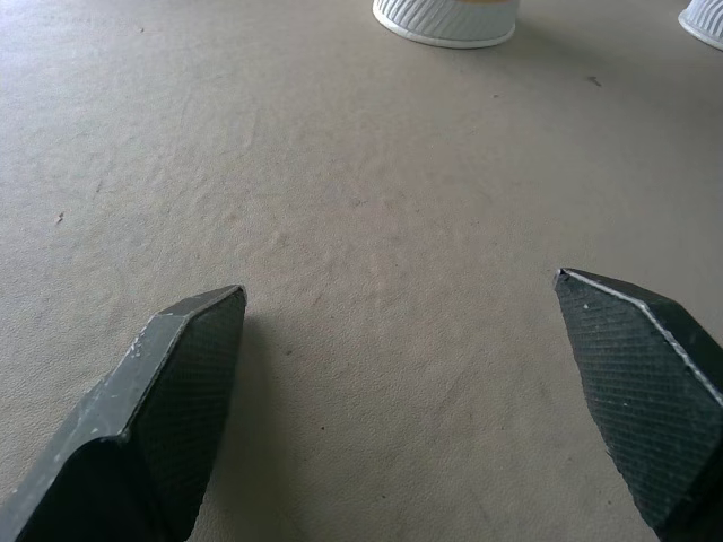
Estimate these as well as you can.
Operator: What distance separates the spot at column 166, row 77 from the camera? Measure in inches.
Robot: around 6.3 in
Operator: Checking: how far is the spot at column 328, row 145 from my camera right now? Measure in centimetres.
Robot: around 14.2 cm
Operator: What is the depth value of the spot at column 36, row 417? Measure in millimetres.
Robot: around 79 mm
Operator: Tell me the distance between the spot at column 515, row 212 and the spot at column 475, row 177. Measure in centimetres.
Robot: around 1.8 cm
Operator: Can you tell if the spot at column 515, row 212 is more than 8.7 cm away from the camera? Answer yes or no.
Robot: yes
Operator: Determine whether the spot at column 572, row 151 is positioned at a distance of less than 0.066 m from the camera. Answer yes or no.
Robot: no
